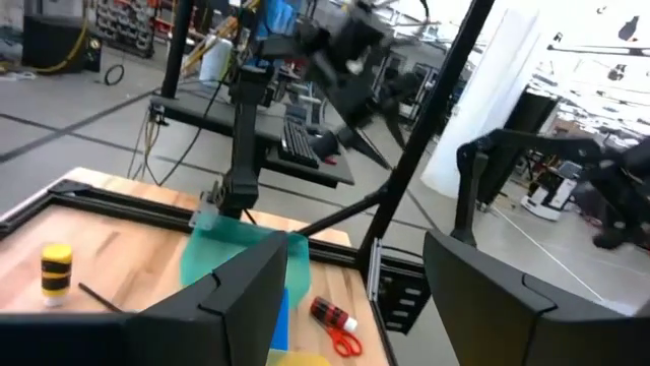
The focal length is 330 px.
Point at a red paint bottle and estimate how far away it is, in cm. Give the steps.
Position in the image: (328, 313)
Endpoints: (312, 304), (354, 329)
Size in pixels = √((354 - 312)² + (329 - 304)²) = 49 px
Physical size ≈ 9.7 cm
Depth = focal length × physical size / size in pixels = 330 × 9.7 / 49 = 65.3 cm
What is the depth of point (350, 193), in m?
3.557
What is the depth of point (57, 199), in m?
0.698
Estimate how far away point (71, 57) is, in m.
3.907
